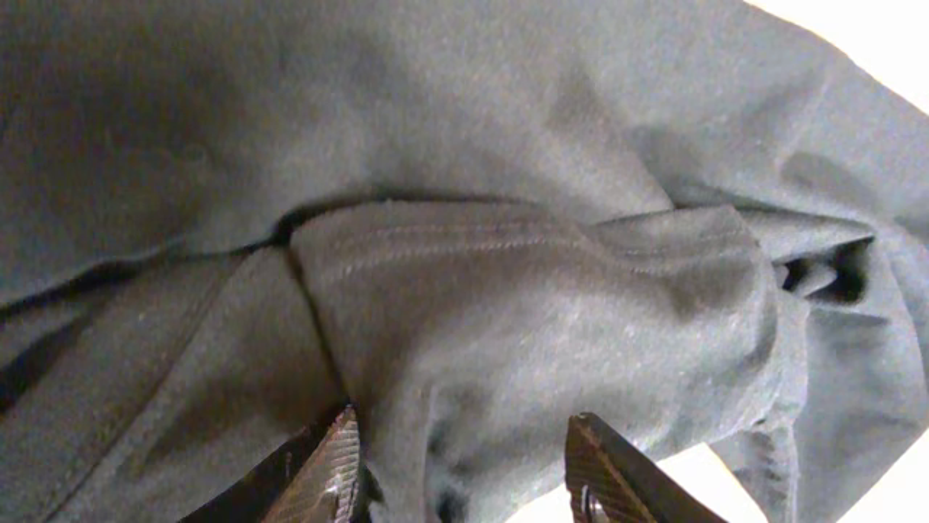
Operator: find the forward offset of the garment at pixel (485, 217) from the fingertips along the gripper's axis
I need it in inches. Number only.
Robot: 1.7
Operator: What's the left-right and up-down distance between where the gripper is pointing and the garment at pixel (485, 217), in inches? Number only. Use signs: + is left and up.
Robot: [-0.2, 1.2]
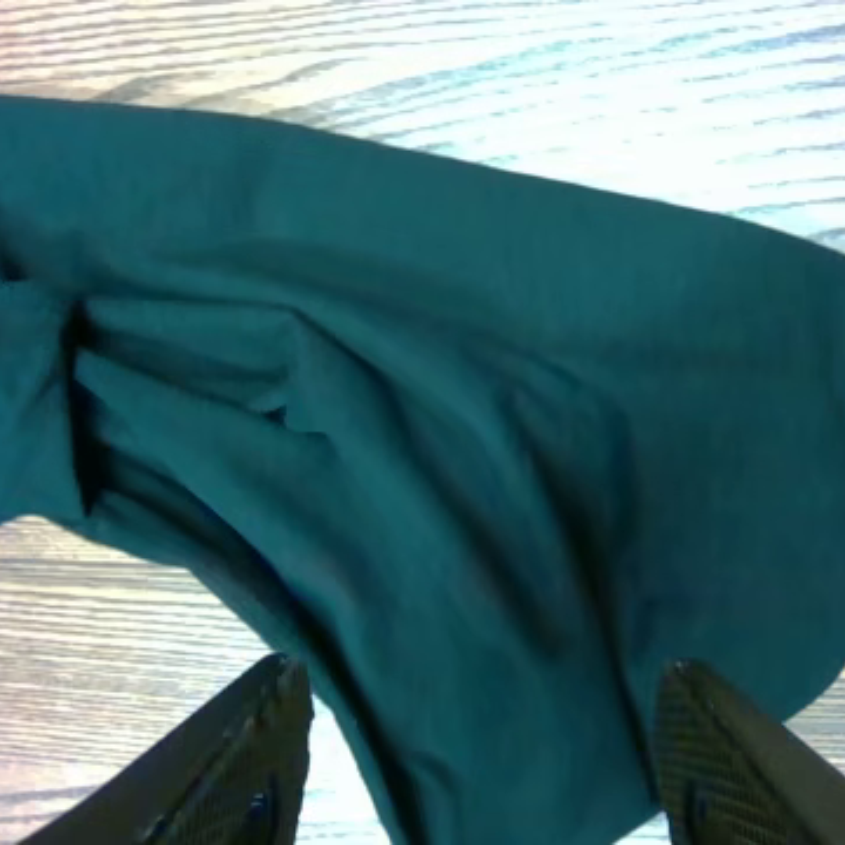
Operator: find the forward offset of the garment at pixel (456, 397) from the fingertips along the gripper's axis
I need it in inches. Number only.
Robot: 6.9
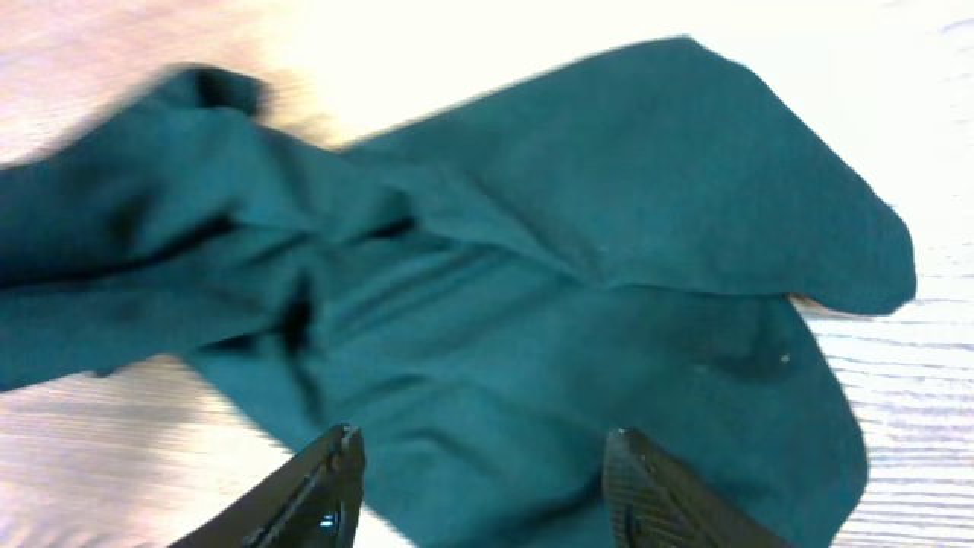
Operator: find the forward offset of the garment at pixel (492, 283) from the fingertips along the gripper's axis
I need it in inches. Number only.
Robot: 6.1
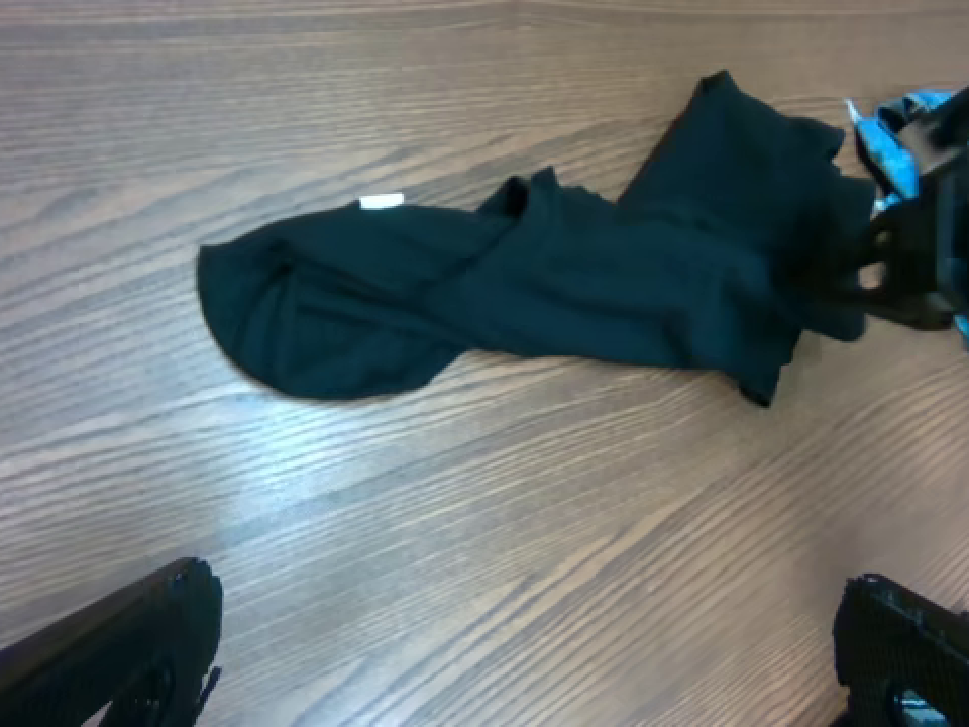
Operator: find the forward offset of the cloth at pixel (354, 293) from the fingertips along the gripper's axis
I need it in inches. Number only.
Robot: 11.1
